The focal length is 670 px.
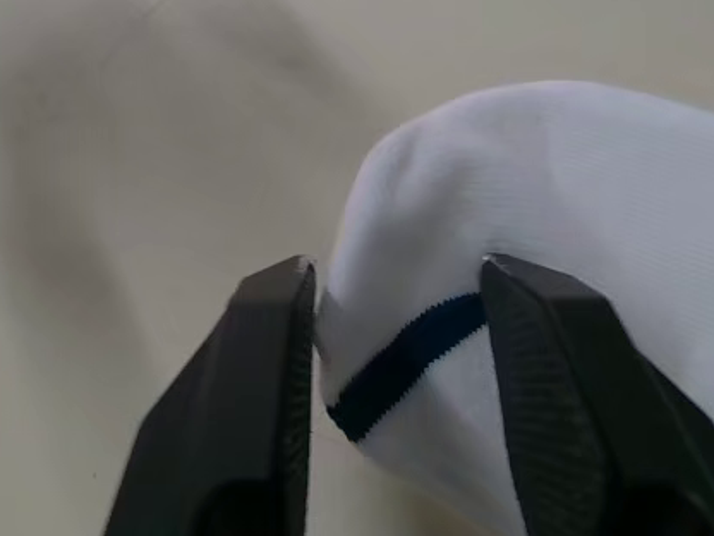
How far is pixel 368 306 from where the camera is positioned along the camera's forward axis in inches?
3.87

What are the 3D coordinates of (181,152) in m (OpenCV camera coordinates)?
(-0.045, -0.030, 0.168)

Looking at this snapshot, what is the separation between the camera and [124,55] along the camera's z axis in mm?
199

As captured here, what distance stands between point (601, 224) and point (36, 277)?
0.431ft

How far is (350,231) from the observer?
3.92 inches

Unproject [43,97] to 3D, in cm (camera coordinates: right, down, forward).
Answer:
(-9.8, -5.3, 20.2)

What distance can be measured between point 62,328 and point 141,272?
0.072ft

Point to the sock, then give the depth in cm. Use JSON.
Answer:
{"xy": [620, 227], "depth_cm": 10.6}

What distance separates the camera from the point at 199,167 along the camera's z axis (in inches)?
6.43

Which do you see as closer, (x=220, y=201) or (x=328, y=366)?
(x=328, y=366)

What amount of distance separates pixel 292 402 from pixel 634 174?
0.236 ft

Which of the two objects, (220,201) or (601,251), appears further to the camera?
(220,201)

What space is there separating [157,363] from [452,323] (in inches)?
2.65

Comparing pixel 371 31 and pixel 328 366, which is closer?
pixel 328 366

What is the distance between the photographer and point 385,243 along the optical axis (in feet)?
0.323

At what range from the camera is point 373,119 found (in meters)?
0.151

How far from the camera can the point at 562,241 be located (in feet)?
0.345

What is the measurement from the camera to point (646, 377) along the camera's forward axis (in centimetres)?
6.8
